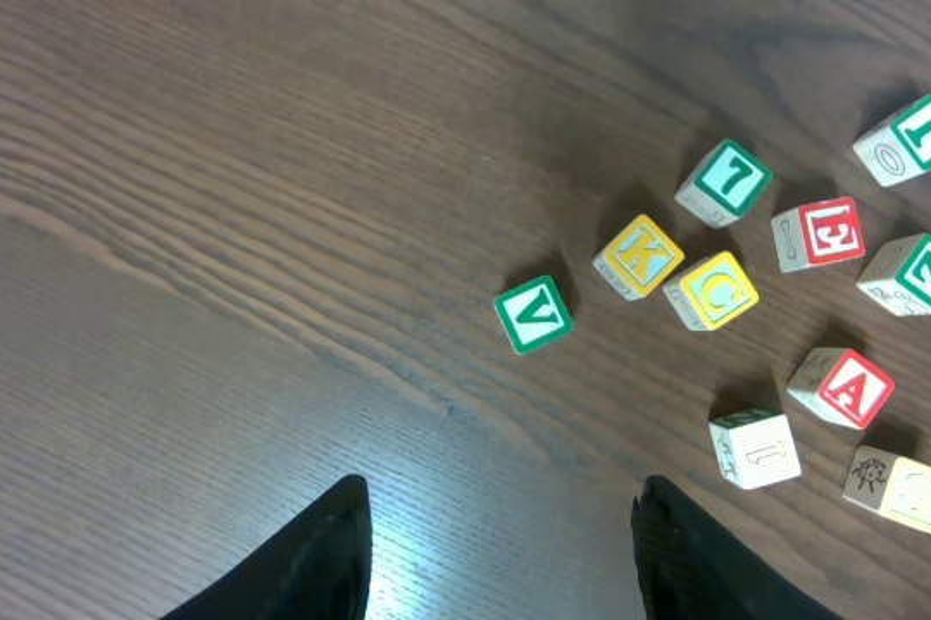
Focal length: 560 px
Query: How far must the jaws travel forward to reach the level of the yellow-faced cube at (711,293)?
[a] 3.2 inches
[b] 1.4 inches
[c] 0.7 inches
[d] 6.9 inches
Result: d
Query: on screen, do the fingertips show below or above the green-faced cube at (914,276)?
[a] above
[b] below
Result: b
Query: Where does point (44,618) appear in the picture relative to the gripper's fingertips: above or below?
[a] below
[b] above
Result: a
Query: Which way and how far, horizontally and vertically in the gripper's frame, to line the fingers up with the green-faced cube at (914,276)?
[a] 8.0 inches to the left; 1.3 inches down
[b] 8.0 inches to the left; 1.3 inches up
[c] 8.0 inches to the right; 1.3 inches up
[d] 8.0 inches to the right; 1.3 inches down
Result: d
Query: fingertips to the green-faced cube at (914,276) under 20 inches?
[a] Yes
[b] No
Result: a
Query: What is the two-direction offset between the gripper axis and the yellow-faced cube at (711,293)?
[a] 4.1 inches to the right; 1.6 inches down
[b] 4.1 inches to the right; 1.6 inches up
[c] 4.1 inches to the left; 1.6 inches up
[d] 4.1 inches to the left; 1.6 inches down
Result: a
